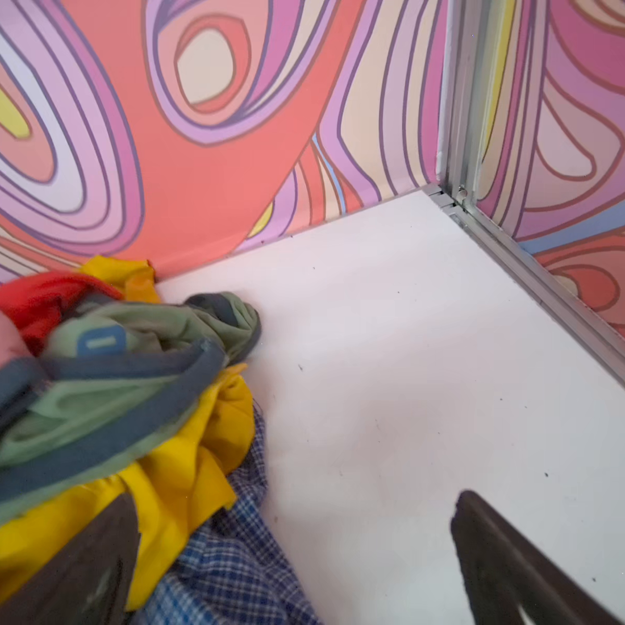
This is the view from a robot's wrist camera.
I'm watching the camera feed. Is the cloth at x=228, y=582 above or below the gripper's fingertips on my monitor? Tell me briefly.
In the camera image, the cloth at x=228, y=582 is below the gripper's fingertips.
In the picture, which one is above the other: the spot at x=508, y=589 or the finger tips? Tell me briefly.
The finger tips appear above the spot at x=508, y=589 in the picture.
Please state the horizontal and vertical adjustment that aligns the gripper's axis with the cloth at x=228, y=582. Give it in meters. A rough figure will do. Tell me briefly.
Shift 0.03 m to the left and 0.10 m down.
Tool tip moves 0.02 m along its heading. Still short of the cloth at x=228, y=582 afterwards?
yes
